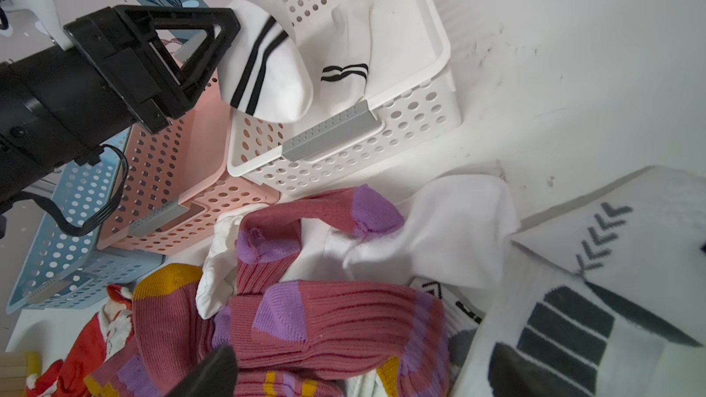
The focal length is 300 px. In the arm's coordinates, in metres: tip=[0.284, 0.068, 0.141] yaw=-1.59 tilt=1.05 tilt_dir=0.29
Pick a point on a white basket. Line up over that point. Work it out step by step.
White basket: at (409, 92)
Where the gripper would land: (438, 364)
Gap right in the picture ≈ 0.010 m (measured in the arm's xy plane; from this camera angle, the point appears left of the landing spot)
Gap up in the picture ≈ 0.154 m
Picture right, in the arm's axes = (cos(yaw), sin(yaw)) = (cos(-1.59), sin(-1.59)) = (-0.019, -1.000)
Picture up, in the arm's axes = (-sin(yaw), cos(yaw)) = (1.000, -0.019)
Move = gap right × picture right + gap up × picture up = 0.010 × (-0.019, -1.000) + 0.154 × (1.000, -0.019) = (0.154, -0.013) m
New position = tip + move = (0.284, 0.068) + (0.154, -0.013) = (0.438, 0.055) m
Length of the move = √(0.154² + (-0.013)²) = 0.155 m
Lined up already (within 0.02 m)? 0.155 ≥ 0.02, so no
